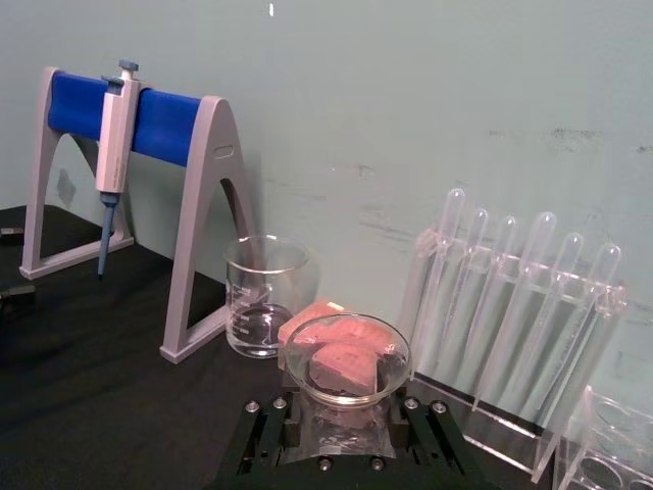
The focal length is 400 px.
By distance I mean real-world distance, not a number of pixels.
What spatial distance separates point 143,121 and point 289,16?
189 millimetres

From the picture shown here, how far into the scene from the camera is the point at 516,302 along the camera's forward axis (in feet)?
1.229

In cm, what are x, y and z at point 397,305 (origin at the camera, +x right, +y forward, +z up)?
(8.2, 45.1, -6.8)

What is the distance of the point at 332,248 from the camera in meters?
0.473

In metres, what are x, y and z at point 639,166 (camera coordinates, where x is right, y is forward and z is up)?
(0.237, 0.300, 0.059)

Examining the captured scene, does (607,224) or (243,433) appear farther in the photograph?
(607,224)

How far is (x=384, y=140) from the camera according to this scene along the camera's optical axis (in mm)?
399

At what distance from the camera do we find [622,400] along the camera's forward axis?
0.358 meters

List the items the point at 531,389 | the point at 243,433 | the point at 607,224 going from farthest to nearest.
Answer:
the point at 531,389 → the point at 607,224 → the point at 243,433

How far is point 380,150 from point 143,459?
350 mm

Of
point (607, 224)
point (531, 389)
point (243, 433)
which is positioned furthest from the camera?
point (531, 389)

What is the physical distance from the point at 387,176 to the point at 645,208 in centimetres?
21.4

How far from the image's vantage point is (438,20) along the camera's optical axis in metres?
0.339

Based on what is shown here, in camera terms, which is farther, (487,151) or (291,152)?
(291,152)

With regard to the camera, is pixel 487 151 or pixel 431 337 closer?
pixel 487 151

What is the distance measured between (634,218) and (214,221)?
466 millimetres

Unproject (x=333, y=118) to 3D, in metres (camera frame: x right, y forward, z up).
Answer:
(0.010, 0.420, 0.132)

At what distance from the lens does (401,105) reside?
1.242 ft

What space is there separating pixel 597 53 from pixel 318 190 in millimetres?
276

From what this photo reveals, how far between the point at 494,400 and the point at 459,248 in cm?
18.7

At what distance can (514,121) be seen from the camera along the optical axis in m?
0.334

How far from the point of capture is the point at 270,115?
1.506 ft

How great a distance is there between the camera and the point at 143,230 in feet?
2.176
